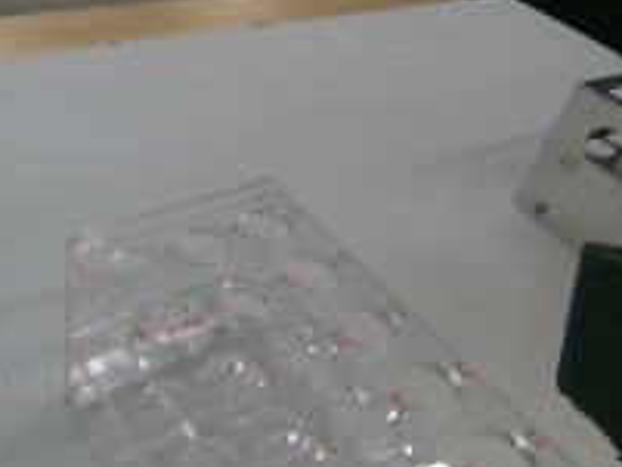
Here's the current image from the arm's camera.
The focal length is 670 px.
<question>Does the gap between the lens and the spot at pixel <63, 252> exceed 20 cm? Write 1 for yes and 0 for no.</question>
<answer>1</answer>
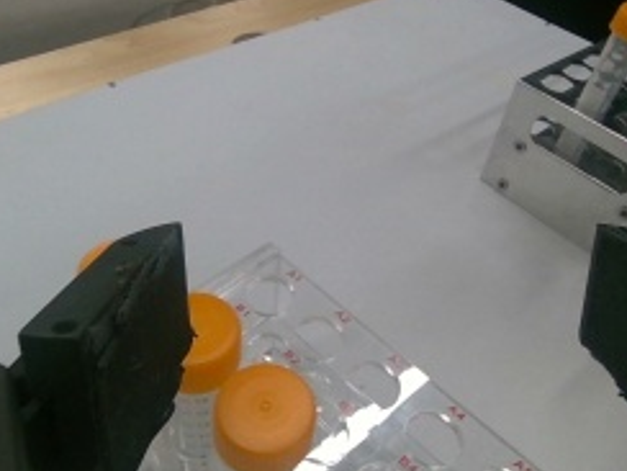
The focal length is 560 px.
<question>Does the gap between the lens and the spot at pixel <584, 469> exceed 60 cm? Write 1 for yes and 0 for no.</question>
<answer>0</answer>
